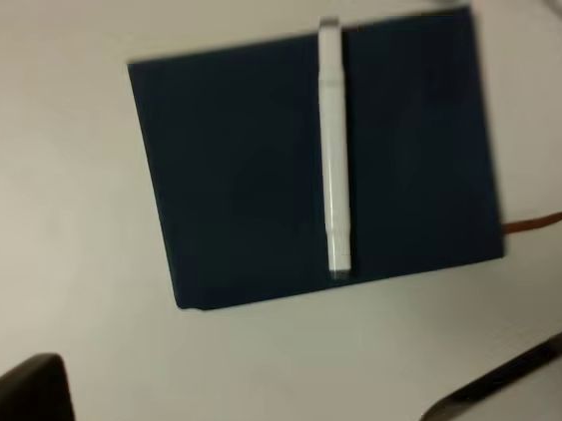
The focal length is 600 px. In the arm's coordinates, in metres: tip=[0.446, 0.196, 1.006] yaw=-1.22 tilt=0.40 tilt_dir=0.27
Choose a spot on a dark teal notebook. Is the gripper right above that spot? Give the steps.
Dark teal notebook: pixel (230, 124)
Spot straight below the gripper: (288, 286)
Offset right in the picture ≈ -0.036 m
Offset up in the picture ≈ 0.103 m
Picture right, in the arm's axes = (cos(yaw), sin(yaw)) = (cos(-1.22), sin(-1.22)) = (0.344, -0.939)
Picture up, in the arm's axes = (-sin(yaw), cos(yaw)) = (0.939, 0.344)
Move = offset right × picture right + offset up × picture up = -0.036 × (0.344, -0.939) + 0.103 × (0.939, 0.344) = (0.084, 0.069) m
New position = tip + move = (0.446, 0.196) + (0.084, 0.069) = (0.530, 0.265) m
Length of the move = √(0.084² + 0.069²) = 0.109 m
Lined up (within 0.02 m)? 0.109 ≥ 0.02, so no
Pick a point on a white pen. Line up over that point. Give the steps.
White pen: pixel (329, 35)
Spot straight below the gripper: (288, 286)
Offset right in the picture ≈ 0.027 m
Offset up in the picture ≈ 0.155 m
Picture right, in the arm's axes = (cos(yaw), sin(yaw)) = (cos(-1.22), sin(-1.22)) = (0.344, -0.939)
Picture up, in the arm's axes = (-sin(yaw), cos(yaw)) = (0.939, 0.344)
Move = offset right × picture right + offset up × picture up = 0.027 × (0.344, -0.939) + 0.155 × (0.939, 0.344) = (0.155, 0.028) m
New position = tip + move = (0.446, 0.196) + (0.155, 0.028) = (0.601, 0.224) m
Length of the move = √(0.155² + 0.028²) = 0.158 m
Lined up before moving (within 0.02 m)? 0.158 ≥ 0.02, so no
